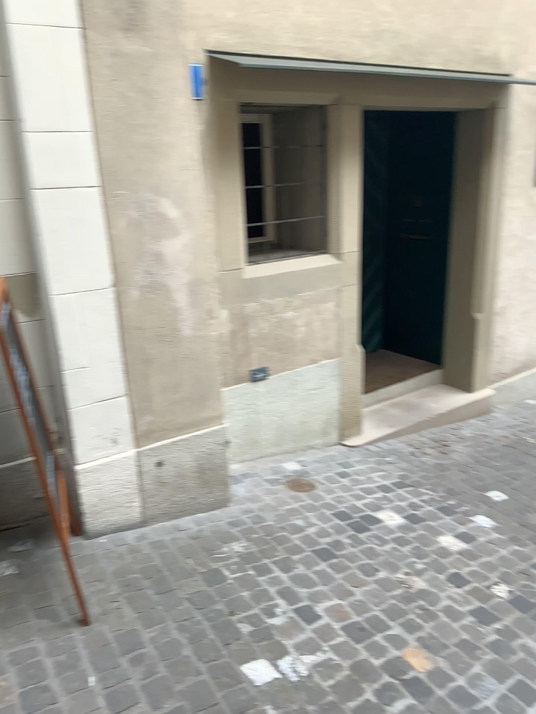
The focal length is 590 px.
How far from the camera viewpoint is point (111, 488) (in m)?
2.62

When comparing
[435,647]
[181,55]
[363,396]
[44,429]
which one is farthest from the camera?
[363,396]

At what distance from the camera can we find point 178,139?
2467 mm

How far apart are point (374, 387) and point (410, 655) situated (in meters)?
2.68

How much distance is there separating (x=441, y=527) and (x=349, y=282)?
5.01ft

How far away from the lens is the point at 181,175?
98.4 inches

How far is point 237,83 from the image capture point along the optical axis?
2.98m

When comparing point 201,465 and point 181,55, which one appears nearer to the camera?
point 181,55

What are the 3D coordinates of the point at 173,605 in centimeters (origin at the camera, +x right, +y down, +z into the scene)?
(-35, 97, 224)

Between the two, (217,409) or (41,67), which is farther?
(217,409)

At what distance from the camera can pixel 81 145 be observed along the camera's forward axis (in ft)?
7.41

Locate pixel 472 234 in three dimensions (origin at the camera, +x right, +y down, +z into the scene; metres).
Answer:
(1.57, -0.88, 4.54)

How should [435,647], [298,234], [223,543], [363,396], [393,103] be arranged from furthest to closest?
1. [363,396]
2. [298,234]
3. [393,103]
4. [223,543]
5. [435,647]

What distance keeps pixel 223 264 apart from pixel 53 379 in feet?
3.38

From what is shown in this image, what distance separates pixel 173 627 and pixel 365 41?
3.11 metres

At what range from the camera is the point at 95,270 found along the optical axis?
7.80ft

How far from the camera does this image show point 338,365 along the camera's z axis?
377 cm

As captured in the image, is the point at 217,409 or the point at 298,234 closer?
the point at 217,409

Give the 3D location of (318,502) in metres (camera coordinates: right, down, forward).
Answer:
(0.27, 0.81, 3.14)

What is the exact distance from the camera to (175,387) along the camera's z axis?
269 centimetres

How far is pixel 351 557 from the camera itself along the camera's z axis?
2658 mm

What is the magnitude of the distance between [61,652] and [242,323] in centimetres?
184

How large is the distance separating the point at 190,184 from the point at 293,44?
1.13m
